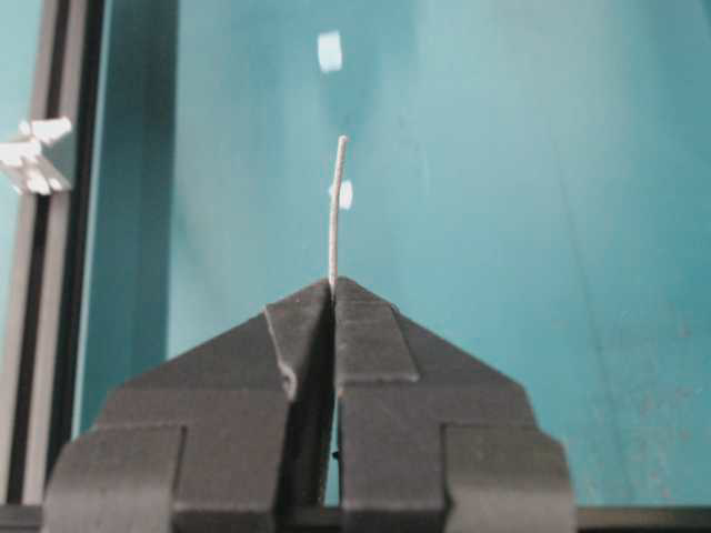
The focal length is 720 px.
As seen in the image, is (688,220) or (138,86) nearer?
(688,220)

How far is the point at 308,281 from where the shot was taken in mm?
295

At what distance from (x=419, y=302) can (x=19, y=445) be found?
15.3cm

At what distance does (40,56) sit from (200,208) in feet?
0.293

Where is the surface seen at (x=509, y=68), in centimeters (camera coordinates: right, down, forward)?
(7.1, -9.4, 32.3)

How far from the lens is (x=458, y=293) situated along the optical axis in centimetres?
29.0

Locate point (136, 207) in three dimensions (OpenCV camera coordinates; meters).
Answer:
(-0.093, -0.030, 0.311)

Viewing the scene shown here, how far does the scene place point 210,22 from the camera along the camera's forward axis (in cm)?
34.1

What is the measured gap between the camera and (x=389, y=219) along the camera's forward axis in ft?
0.991

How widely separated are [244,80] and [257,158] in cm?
4.1

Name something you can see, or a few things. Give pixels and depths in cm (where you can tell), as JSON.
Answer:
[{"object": "metal fitting", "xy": [33, 156], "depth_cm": 25.0}, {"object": "wire", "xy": [334, 211]}, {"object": "teal counter", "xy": [533, 168], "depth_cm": 30.6}, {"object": "black rail", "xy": [44, 279], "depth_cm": 26.3}]

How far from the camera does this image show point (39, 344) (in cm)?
25.3

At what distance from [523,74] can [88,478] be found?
0.294 meters

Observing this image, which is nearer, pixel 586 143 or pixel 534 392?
pixel 534 392

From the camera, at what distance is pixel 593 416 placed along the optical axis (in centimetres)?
27.0

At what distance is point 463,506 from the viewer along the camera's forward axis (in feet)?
0.218

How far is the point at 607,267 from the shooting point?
0.289 m

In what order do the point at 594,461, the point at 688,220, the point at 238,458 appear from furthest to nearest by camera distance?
the point at 688,220 → the point at 594,461 → the point at 238,458
